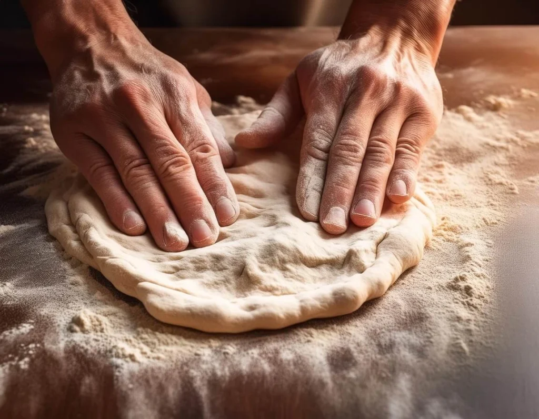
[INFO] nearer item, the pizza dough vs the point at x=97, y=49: pizza dough
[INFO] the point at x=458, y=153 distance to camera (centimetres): 79.7
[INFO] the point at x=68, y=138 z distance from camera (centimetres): 70.2
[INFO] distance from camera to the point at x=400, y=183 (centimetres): 67.0
